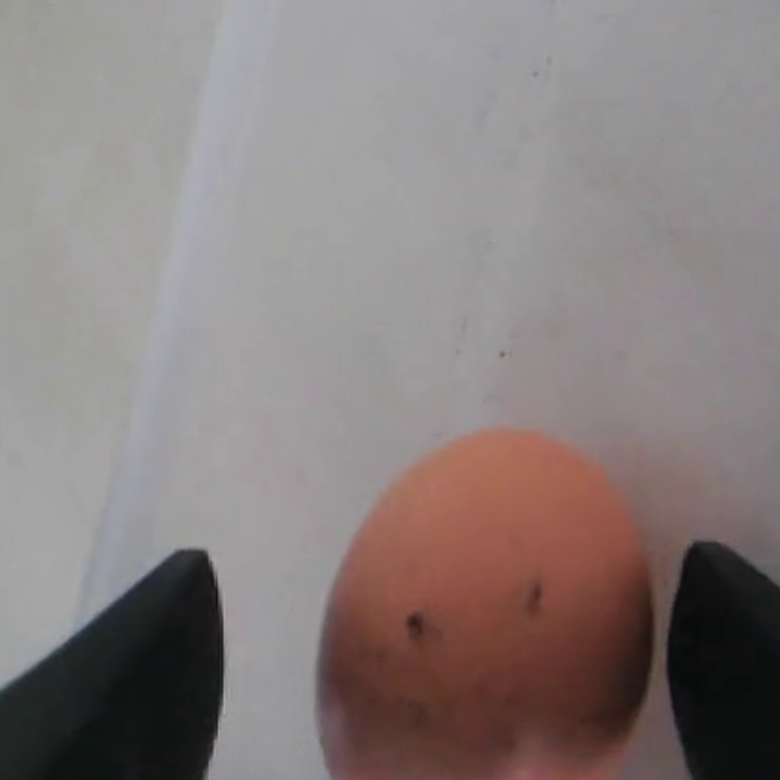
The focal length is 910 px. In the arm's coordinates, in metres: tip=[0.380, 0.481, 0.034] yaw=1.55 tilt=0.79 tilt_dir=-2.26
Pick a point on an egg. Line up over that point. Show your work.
Egg: at (484, 633)
Where the gripper would land: (448, 611)
Gap right in the image ~ 0.017 m
Gap up in the image ~ 0.001 m
Image right, in the arm's axes = (cos(yaw), sin(yaw)) = (cos(1.55), sin(1.55)) = (0.021, 1.000)
Image up, in the arm's axes = (-sin(yaw), cos(yaw)) = (-1.000, 0.021)
Move = gap right * image right + gap up * image up = 0.017 * (0.021, 1.000) + 0.001 * (-1.000, 0.021) = (-0.001, 0.017) m
Goal = tip + move = (0.380, 0.481) + (-0.001, 0.017) = (0.379, 0.498) m
Distance to move = sqrt((-0.001)**2 + 0.017**2) = 0.017 m
Lined up before moving (within 0.02 m)? 0.017 < 0.02, so yes
